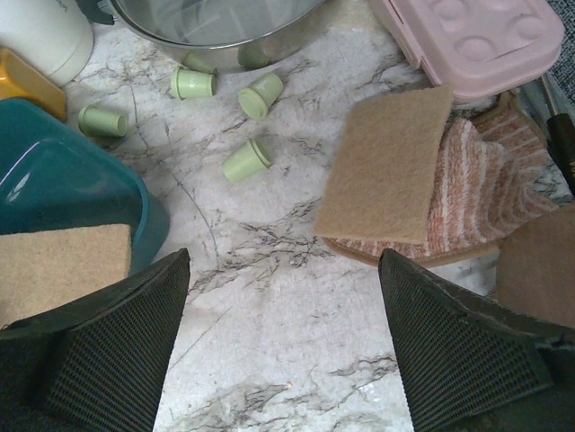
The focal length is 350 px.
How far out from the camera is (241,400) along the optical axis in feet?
1.018

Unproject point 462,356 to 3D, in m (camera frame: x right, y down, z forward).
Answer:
(0.039, 0.031, 0.079)

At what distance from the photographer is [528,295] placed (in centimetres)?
21.6

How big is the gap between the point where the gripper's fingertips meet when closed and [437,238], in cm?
15.2

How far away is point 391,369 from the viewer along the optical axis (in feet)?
0.980

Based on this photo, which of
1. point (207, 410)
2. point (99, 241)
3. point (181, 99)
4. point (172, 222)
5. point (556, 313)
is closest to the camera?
point (556, 313)

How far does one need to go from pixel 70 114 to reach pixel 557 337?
1.645 feet

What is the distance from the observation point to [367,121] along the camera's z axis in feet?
1.109

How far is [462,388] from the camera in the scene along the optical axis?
0.079 metres

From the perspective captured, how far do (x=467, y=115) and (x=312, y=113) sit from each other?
0.155 metres

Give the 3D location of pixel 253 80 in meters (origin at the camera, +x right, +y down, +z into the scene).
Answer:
(-0.040, -0.155, 0.397)

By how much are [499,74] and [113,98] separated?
410mm

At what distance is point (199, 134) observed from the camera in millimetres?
390

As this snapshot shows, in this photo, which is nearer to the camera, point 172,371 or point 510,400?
point 510,400

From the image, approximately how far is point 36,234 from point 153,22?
0.269 metres

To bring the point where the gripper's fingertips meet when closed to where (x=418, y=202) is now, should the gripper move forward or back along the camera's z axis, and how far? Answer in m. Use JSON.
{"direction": "forward", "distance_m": 0.114}

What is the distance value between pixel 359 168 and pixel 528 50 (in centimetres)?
16.8

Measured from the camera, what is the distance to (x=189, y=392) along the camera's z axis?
0.319 m

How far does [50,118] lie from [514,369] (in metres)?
0.418

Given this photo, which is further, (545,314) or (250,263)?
(250,263)

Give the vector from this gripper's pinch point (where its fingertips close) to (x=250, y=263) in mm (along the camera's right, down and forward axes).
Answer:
(-32, 26, 193)

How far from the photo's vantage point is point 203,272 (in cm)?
34.7

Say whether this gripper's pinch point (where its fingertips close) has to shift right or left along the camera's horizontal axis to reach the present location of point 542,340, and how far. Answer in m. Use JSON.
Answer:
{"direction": "right", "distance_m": 0.047}

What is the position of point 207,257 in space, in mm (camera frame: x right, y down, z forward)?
(-81, 39, 350)

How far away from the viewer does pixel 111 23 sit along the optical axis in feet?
1.156

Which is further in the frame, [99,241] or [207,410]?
[207,410]

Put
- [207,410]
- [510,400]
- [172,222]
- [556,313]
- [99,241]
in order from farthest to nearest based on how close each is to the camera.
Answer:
1. [172,222]
2. [207,410]
3. [99,241]
4. [556,313]
5. [510,400]
